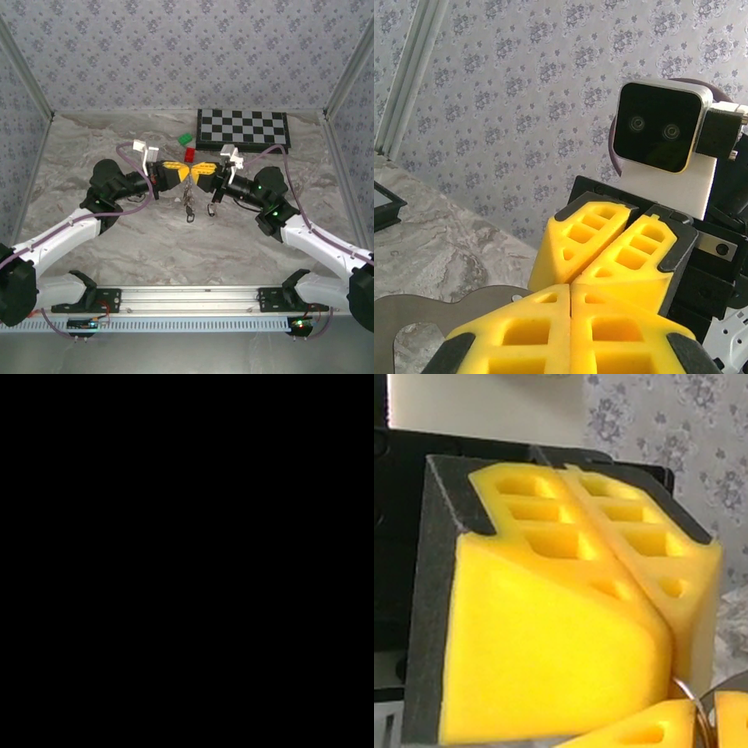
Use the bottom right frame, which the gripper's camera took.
I want to know how far the spot at pixel [404, 462] is from the camera. Measure in cm. Just the number. -> 15.5
Could you estimate how far the spot at pixel [701, 705] is from the camera (cm)? Just the number. -> 8.8
Checking: how far is the spot at pixel [571, 408] from my camera right now (cm)? Just the number. -> 17.2
What's the camera's distance to the spot at pixel [518, 739] (cm)? Just the number. -> 10.6
Check whether the distance from the camera to the spot at pixel [549, 733] is below 20 centimetres. -> yes
At what distance from the camera does the spot at pixel [507, 508] appear (cm)? Just the number. -> 12.2
How far back from the lens is the spot at pixel [678, 679] (cm)? Just the number. -> 9.7
